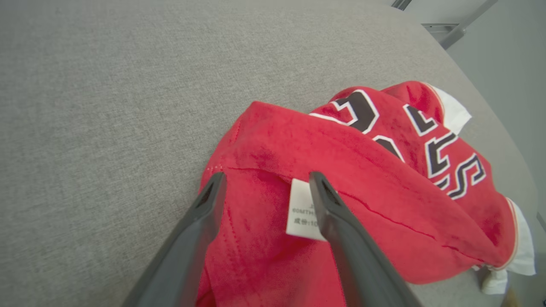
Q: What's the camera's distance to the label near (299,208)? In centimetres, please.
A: 11.7
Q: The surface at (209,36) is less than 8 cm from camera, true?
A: Nope
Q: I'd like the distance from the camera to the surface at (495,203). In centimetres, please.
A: 16.8
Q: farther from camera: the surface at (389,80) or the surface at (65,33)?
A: surface at (389,80)
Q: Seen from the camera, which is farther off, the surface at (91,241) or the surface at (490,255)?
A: surface at (490,255)
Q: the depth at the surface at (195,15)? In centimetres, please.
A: 22.0
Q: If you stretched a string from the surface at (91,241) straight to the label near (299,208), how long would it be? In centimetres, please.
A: 11.9
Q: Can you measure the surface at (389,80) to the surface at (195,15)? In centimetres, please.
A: 25.1
